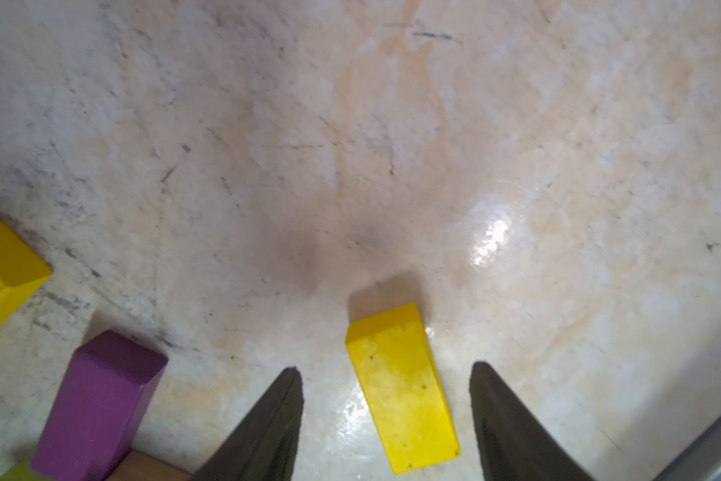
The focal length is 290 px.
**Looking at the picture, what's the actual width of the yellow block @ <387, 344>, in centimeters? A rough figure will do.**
3

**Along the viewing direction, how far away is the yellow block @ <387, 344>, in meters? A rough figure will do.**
0.11

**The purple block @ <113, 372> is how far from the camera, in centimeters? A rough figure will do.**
11

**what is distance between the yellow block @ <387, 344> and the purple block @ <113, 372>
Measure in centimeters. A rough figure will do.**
11

